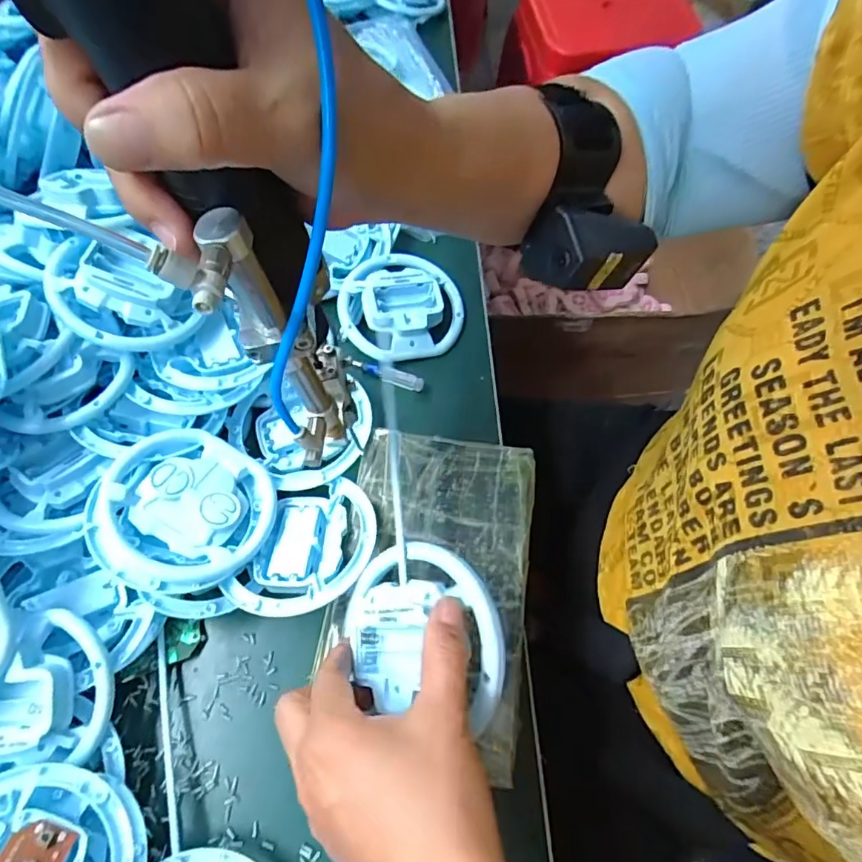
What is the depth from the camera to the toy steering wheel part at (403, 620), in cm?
27.8
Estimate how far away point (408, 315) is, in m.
0.43
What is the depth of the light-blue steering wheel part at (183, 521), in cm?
33.9
